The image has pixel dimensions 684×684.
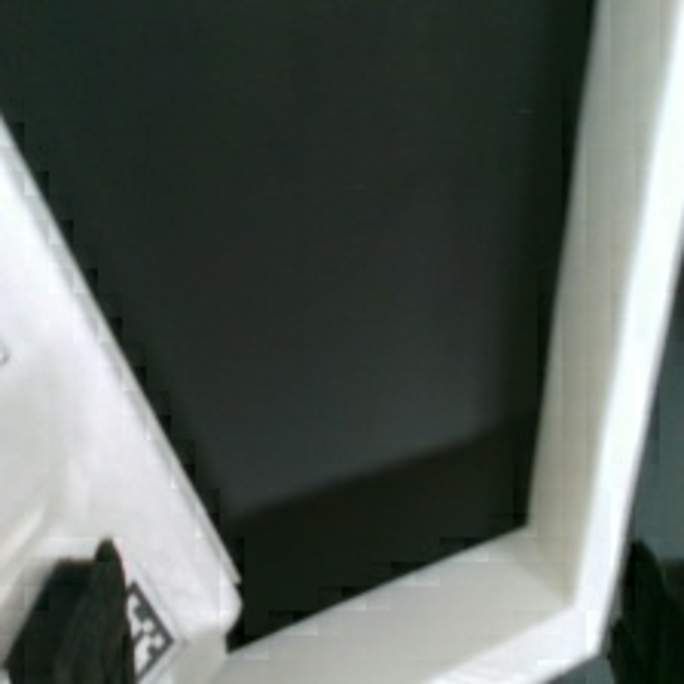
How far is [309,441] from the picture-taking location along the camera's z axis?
174 millimetres

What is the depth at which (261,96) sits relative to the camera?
0.455ft

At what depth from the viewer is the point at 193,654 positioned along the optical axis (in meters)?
0.17

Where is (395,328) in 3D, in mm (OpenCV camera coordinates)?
(18, -2, 173)

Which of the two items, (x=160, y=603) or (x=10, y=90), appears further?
(x=160, y=603)

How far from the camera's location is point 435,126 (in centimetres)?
15.8

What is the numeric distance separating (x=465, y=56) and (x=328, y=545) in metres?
0.11

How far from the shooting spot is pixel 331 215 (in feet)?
0.51

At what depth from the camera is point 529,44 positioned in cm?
16.1

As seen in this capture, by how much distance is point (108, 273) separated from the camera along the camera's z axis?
138 millimetres

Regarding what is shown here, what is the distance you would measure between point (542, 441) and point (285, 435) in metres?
0.11

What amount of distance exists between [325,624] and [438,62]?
12.7 centimetres

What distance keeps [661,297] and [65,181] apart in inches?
7.71

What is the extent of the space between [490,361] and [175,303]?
118mm

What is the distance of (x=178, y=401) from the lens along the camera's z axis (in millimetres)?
154

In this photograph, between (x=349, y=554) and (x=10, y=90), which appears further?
(x=349, y=554)

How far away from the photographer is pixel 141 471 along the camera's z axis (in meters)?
0.15

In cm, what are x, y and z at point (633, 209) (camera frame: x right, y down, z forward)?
(9.9, -2.5, 16.7)

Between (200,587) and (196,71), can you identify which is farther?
(200,587)

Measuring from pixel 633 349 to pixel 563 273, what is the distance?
0.03 metres

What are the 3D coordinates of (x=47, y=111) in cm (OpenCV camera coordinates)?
(-7.6, -3.2, 12.3)
